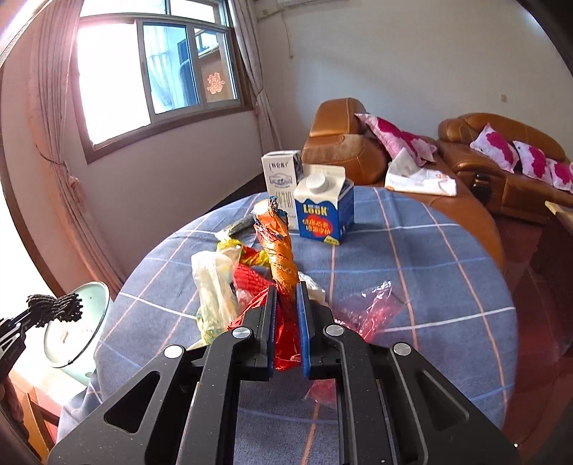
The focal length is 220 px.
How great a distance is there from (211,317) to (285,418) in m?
0.11

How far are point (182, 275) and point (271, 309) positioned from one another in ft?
0.87

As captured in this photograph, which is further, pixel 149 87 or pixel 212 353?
pixel 149 87

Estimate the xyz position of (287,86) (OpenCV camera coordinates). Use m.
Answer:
(0.047, -1.739, 2.172)

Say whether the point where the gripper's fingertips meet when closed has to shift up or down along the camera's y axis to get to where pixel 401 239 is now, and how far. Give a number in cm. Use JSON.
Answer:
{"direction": "up", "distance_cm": 2.9}

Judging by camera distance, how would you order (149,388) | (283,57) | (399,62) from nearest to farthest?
(149,388) < (399,62) < (283,57)

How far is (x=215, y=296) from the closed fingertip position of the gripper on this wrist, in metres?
0.07

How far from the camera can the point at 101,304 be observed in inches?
13.99

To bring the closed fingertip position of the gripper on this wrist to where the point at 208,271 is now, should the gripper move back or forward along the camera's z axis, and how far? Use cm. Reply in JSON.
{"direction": "forward", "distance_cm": 5.4}

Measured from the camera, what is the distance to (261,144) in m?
2.44

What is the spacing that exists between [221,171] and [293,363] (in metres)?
2.00

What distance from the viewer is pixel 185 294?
0.28 m

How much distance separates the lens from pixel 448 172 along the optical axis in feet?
3.65

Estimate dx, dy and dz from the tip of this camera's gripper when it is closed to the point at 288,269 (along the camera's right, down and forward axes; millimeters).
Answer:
(2, -15, 4)

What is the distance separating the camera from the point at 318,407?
0.456 feet

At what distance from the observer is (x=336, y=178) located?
30.2 cm

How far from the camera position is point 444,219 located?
0.31 m

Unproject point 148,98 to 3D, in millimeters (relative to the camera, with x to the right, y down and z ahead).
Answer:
(-956, -965, 1127)

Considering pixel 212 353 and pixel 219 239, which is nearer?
pixel 212 353

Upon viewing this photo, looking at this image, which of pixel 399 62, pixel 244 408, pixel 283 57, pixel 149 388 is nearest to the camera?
pixel 149 388

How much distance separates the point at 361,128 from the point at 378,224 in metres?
1.13

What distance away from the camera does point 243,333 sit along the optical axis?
0.08 meters

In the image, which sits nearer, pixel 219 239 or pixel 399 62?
pixel 219 239

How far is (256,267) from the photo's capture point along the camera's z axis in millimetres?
297

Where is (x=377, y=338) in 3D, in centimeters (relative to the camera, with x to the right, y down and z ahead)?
(9.2, 10.1, 18.5)

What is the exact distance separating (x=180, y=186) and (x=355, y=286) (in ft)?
5.20

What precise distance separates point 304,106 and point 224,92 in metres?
0.94
